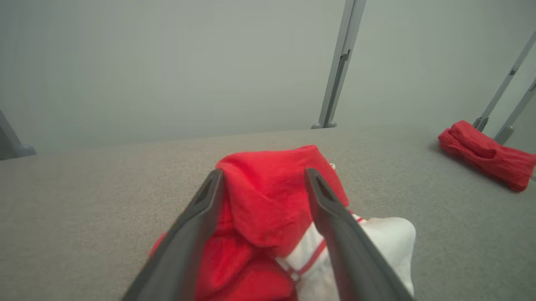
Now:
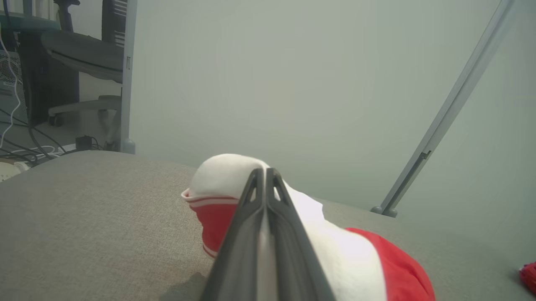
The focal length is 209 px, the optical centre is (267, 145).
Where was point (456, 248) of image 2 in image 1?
[374, 137]
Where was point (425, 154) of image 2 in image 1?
[345, 54]
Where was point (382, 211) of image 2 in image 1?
[322, 126]
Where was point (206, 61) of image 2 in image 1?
[56, 21]
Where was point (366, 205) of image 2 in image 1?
[305, 124]
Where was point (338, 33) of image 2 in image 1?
out of view
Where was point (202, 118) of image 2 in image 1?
[90, 92]
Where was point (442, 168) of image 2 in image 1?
[365, 65]
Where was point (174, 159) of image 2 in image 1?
[86, 148]
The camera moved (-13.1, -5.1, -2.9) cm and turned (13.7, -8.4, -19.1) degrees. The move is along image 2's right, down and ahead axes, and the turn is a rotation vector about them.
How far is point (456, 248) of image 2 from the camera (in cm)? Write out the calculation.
In image 1: (374, 137)
Lens distortion: too large to triangulate
Depth ≈ 41.9 cm
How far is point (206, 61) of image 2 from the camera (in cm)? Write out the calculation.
In image 1: (56, 21)
Lens distortion: too large to triangulate
Depth ≈ 59.6 cm
